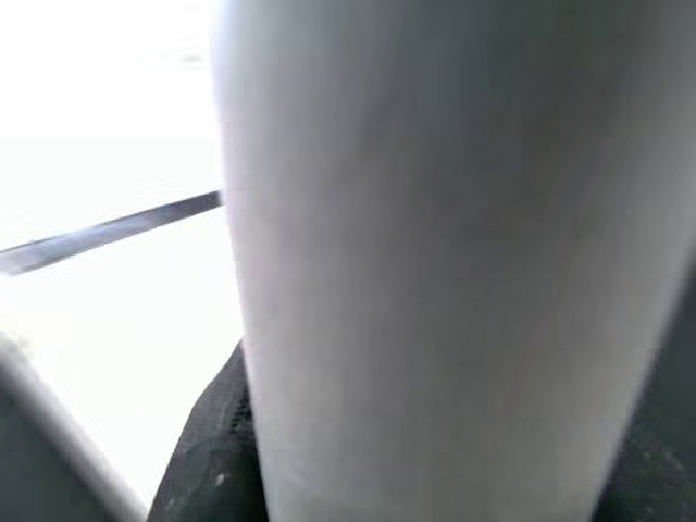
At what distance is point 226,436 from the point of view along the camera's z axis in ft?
0.203

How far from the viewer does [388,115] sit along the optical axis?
0.042 metres

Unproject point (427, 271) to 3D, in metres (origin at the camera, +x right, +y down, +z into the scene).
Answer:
(0.009, 0.002, 0.047)

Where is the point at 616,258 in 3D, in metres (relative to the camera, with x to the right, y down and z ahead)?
(0.029, 0.000, 0.048)

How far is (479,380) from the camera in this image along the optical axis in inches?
2.08

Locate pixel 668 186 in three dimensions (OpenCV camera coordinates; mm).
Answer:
(34, -7, 46)

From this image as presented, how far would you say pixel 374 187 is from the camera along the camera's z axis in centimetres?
4.5

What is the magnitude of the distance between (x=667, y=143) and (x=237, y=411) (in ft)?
0.204

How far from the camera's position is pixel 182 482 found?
57 millimetres

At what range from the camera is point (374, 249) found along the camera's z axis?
47 millimetres

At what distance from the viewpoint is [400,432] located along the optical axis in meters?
0.057

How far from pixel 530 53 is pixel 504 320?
27mm

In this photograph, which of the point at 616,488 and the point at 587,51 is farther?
the point at 616,488

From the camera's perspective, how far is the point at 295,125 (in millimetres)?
45

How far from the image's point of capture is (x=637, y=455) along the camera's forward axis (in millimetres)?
62

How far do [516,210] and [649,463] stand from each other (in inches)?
1.78

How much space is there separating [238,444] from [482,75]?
0.181 feet

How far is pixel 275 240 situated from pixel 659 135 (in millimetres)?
41

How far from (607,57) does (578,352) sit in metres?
0.032
